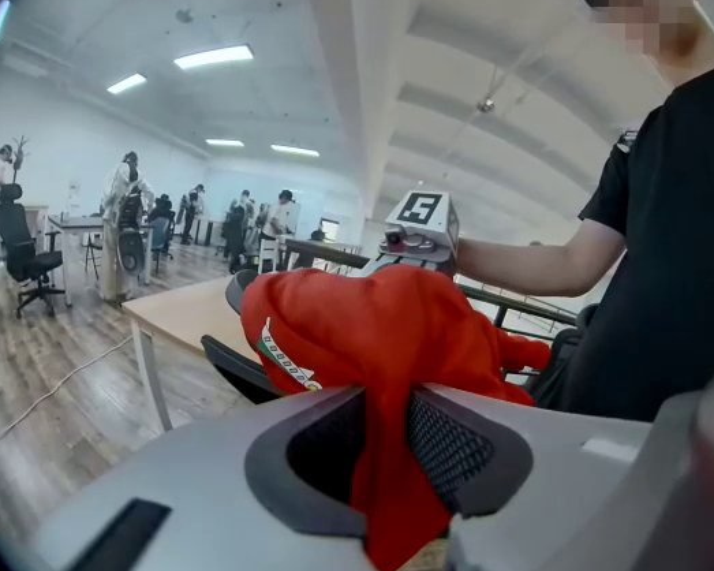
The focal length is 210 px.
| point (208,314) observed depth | 67 centimetres |
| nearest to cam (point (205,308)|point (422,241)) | point (422,241) |
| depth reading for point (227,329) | 63 centimetres |
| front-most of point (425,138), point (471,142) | point (471,142) |
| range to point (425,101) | 253 centimetres |
